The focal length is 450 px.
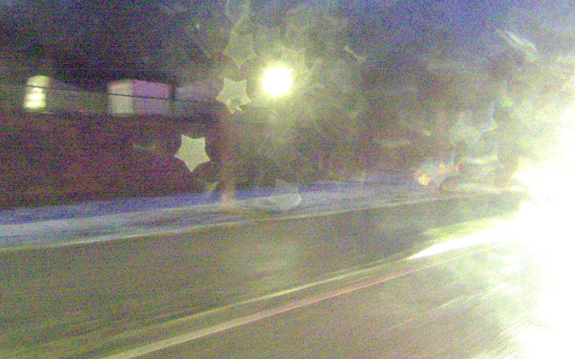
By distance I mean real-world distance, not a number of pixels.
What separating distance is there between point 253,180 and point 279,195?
426 inches

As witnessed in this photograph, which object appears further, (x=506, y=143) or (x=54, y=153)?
(x=506, y=143)

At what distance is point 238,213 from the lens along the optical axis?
1065cm

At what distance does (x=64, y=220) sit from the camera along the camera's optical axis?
392 inches

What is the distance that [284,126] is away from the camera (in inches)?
1223

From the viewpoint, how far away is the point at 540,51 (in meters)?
28.0

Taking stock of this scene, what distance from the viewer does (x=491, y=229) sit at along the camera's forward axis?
339 inches

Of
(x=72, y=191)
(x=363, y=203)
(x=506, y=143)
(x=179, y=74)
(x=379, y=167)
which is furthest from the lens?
(x=506, y=143)

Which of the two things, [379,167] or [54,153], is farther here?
[379,167]

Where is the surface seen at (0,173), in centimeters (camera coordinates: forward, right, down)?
(1467, -1002, -15)

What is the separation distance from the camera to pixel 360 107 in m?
35.3

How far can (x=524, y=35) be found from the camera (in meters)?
26.1

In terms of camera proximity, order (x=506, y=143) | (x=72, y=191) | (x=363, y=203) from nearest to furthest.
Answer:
(x=363, y=203) → (x=72, y=191) → (x=506, y=143)

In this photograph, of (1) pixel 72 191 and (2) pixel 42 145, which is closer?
(2) pixel 42 145

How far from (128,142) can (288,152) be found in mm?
11844

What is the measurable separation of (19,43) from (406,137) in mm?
44360

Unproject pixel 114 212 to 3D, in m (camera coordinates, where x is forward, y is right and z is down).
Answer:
(11.77, -4.64, 0.87)

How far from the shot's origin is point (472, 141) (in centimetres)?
3454

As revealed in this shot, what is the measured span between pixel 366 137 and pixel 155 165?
54.2 feet

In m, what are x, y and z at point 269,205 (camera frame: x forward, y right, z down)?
(13.87, -0.59, 0.75)

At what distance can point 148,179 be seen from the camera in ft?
67.7

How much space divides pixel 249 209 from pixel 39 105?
1398 cm

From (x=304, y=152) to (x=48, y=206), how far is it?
18.3 metres
